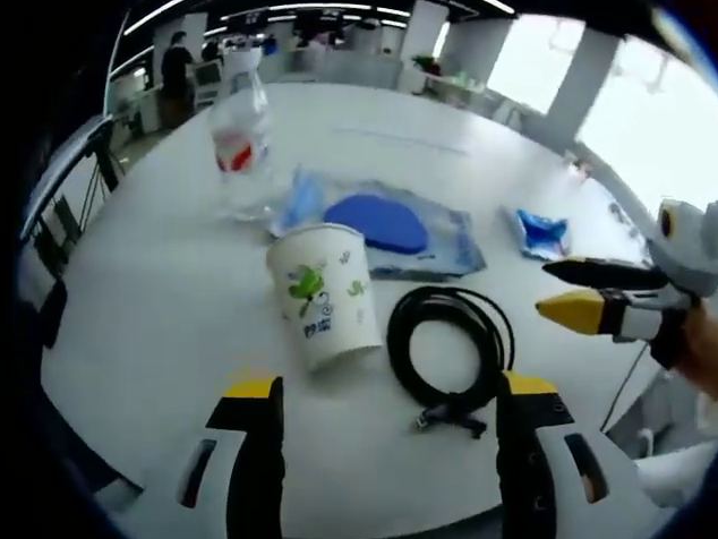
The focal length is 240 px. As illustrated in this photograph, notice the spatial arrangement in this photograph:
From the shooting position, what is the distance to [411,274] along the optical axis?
0.737 feet

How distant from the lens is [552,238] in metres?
0.29

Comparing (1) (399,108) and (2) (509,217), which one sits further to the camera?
(1) (399,108)

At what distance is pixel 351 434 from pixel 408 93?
127.87 inches

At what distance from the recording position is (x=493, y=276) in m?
0.24

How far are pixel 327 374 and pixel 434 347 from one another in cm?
8.8

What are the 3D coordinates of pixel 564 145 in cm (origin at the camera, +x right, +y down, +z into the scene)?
(217.7, -139.5, 162.0)

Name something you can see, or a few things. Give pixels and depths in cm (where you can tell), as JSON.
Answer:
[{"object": "upright water bottle", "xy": [245, 134]}, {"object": "coiled black cable", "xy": [449, 348]}, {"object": "paper cup", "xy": [324, 294], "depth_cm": 13.5}, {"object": "white table", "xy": [154, 304]}, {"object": "blue tissue pack", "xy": [543, 232], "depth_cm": 28.7}]

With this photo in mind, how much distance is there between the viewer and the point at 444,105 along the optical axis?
0.79 m

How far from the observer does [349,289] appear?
0.14 metres

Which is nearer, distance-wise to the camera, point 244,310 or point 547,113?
point 244,310

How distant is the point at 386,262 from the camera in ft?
0.73

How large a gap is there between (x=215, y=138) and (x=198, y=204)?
12.3 centimetres

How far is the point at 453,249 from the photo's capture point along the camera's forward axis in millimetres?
238

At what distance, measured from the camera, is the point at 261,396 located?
3.36 inches

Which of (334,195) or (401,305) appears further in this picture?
(334,195)

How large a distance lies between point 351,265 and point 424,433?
5.15 inches

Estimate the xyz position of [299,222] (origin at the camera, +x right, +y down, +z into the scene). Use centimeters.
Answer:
(-6.0, -4.7, 23.5)
